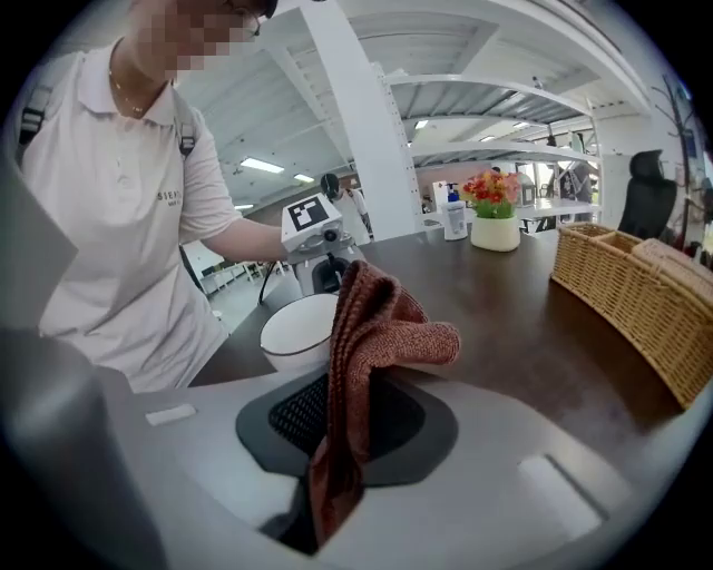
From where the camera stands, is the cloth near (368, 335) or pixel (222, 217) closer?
The cloth near (368, 335)
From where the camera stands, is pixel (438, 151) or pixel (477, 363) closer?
Pixel (477, 363)
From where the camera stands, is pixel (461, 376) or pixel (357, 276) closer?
Pixel (357, 276)
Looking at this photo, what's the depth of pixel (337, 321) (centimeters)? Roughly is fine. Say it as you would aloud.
Nine centimetres
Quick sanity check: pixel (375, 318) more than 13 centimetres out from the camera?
No
